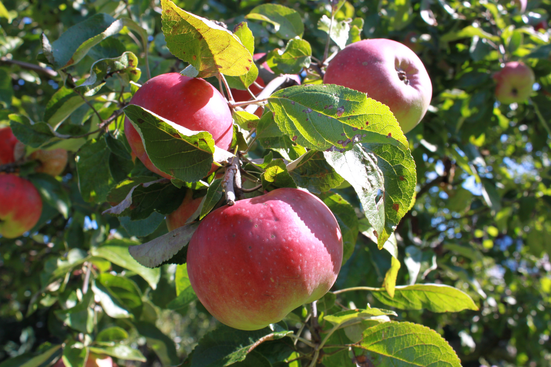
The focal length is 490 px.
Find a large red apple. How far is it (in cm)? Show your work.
Position in the image: (264, 257)
Opposite edges: (195, 291), (336, 222)
Apparent span = √((336 − 195)² + (291 − 222)²) = 157 px
True span ≈ 7.6 cm
Depth = focal length × true span / apparent span = 490 × 7.6 / 157 = 23.7 cm
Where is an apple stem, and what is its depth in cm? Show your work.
Position in the image: (230, 181)
Opposite edges: (228, 205), (233, 157)
Apparent span = √((233 − 228)² + (205 − 157)²) = 48 px
True span ≈ 2.4 cm
Depth = focal length × true span / apparent span = 490 × 2.4 / 48 = 24.5 cm
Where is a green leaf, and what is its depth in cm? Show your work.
Position in the image: (333, 117)
Opposite edges: (270, 106), (401, 130)
Apparent span = √((401 − 270)² + (130 − 106)²) = 133 px
True span ≈ 6.5 cm
Depth = focal length × true span / apparent span = 490 × 6.5 / 133 = 23.9 cm
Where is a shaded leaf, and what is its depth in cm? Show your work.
Position in the image: (428, 298)
Opposite edges: (373, 295), (473, 301)
Apparent span = √((473 − 373)² + (301 − 295)²) = 100 px
True span ≈ 6.9 cm
Depth = focal length × true span / apparent span = 490 × 6.9 / 100 = 33.8 cm
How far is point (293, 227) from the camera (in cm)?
23.4
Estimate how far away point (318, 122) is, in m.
0.24
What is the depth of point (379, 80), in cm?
29.7
